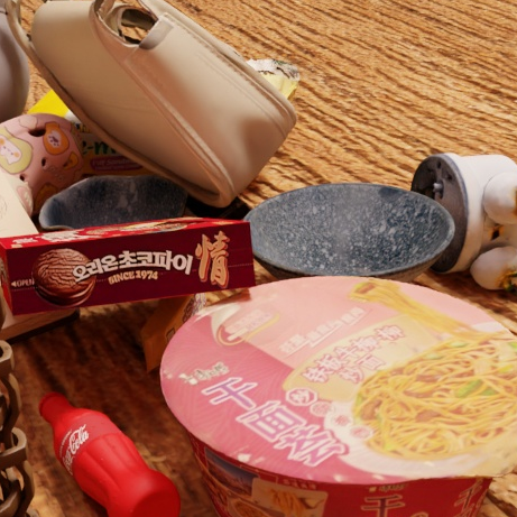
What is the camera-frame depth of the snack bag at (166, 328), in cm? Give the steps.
Edges: (203, 293), (146, 369)
Real span across the view ≈ 6.2 cm
Span in pixels = sqrt((203 - 146)^2 + (369 - 293)^2) = 95 px
Focal length ≈ 1030 px
Distance = focal length * real span / span in pixels = 1030 * 6.2 / 95 = 67.2 cm
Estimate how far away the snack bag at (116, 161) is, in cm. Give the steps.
Edges: (27, 110), (299, 81)
Real span across the view ≈ 25.3 cm
Span in pixels = sqrt((299 - 27)^2 + (110 - 81)^2) = 274 px
Distance = focal length * real span / span in pixels = 1030 * 25.3 / 274 = 95.1 cm
